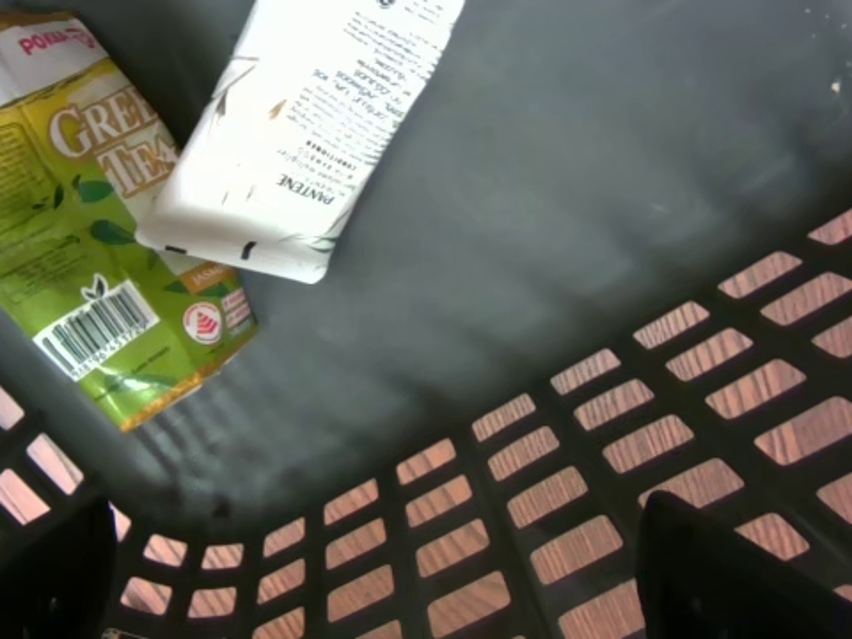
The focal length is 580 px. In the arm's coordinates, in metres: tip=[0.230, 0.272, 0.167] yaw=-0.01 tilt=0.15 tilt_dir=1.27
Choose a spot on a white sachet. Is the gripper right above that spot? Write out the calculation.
White sachet: at (302, 134)
Going straight down, the gripper lands at: (348, 290)
Gap right in the image ≈ -0.015 m
Gap up in the image ≈ 0.062 m
Image right, in the arm's axes = (cos(yaw), sin(yaw)) = (cos(-0.01), sin(-0.01)) = (1.000, -0.010)
Image up, in the arm's axes = (-sin(yaw), cos(yaw)) = (0.010, 1.000)
Move = gap right × image right + gap up × image up = -0.015 × (1.000, -0.010) + 0.062 × (0.010, 1.000) = (-0.014, 0.062) m
Goal = tip + move = (0.230, 0.272) + (-0.014, 0.062) = (0.216, 0.334) m
Length of the move = √((-0.014)² + 0.062²) = 0.064 m
Lined up (within 0.02 m)? 0.064 ≥ 0.02, so no
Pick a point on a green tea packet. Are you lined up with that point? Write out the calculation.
Green tea packet: at (63, 231)
Going straight down, the gripper lands at: (348, 290)
Gap right in the image ≈ -0.093 m
Gap up in the image ≈ 0.030 m
Image right, in the arm's axes = (cos(yaw), sin(yaw)) = (cos(-0.01), sin(-0.01)) = (1.000, -0.010)
Image up, in the arm's axes = (-sin(yaw), cos(yaw)) = (0.010, 1.000)
Move = gap right × image right + gap up × image up = -0.093 × (1.000, -0.010) + 0.030 × (0.010, 1.000) = (-0.093, 0.031) m
Goal = tip + move = (0.230, 0.272) + (-0.093, 0.031) = (0.137, 0.303) m
Length of the move = √((-0.093)² + 0.031²) = 0.098 m
Lined up (within 0.02 m)? 0.098 ≥ 0.02, so no
